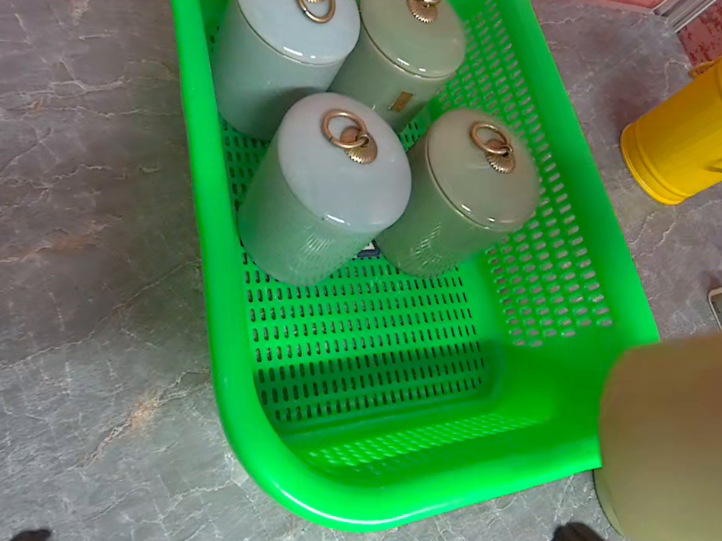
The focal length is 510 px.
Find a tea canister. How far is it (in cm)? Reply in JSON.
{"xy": [330, 184], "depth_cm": 25.8}
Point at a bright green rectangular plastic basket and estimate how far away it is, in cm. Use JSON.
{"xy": [406, 396], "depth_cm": 33.6}
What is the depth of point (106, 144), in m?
0.324
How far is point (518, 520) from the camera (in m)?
0.339
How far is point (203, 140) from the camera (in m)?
0.234
